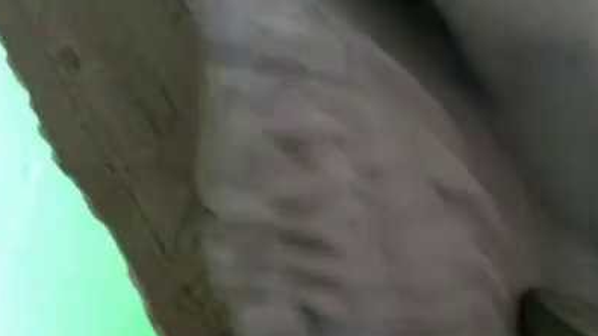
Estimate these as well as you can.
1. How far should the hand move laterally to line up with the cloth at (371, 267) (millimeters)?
10 left
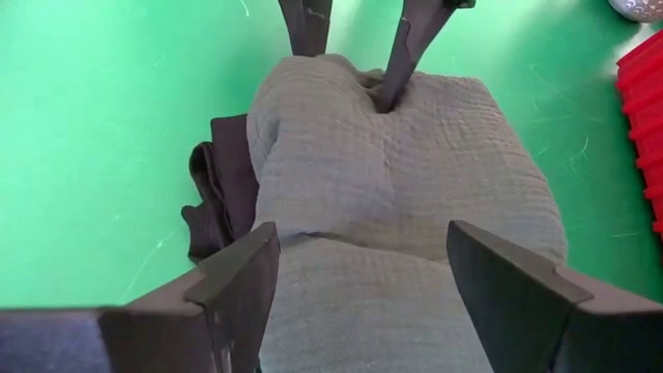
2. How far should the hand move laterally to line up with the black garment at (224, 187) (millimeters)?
70 left
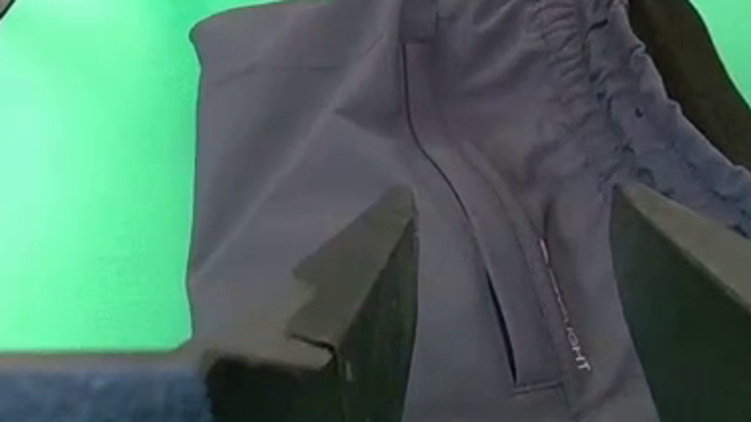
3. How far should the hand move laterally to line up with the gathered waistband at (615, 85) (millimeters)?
47 right
